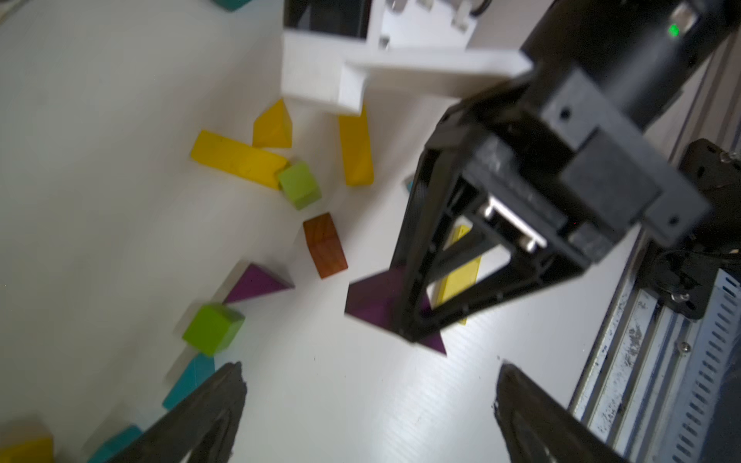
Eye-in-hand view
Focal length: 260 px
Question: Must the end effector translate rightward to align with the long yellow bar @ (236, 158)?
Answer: No

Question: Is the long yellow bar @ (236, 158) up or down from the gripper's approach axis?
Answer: Up

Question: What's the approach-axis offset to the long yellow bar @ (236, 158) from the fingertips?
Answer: 7.7 in

